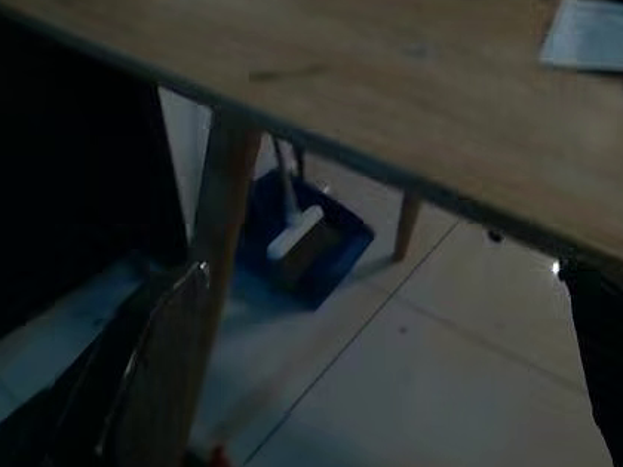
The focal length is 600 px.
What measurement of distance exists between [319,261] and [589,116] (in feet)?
3.30

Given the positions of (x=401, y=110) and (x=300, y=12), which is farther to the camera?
(x=300, y=12)

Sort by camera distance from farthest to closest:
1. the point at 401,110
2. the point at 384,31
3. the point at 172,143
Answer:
the point at 172,143, the point at 384,31, the point at 401,110

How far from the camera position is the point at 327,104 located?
0.978ft

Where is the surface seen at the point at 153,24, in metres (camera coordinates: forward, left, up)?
(0.387, 0.102, 0.135)

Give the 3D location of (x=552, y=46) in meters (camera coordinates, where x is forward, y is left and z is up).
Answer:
(0.348, -0.143, 0.111)

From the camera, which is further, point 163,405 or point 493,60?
point 493,60

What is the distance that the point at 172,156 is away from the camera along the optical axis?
1107mm

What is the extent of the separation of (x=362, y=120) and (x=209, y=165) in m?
0.28

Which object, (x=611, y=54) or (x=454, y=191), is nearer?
(x=454, y=191)

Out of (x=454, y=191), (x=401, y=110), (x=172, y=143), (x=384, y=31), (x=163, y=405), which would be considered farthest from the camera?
(x=172, y=143)

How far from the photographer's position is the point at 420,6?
0.41 metres

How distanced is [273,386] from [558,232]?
90.5 centimetres

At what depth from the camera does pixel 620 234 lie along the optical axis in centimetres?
21.9

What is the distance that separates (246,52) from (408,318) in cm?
90.8

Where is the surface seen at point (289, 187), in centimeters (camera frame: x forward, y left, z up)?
(123.1, 4.3, 9.5)

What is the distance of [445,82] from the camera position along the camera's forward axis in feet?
1.04

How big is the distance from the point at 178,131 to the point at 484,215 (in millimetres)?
921

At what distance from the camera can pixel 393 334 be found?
1.16m

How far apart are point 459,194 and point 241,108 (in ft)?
0.40

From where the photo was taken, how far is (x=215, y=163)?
53.8cm

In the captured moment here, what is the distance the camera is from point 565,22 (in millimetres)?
367

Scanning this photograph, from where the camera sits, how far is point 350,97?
30.4cm
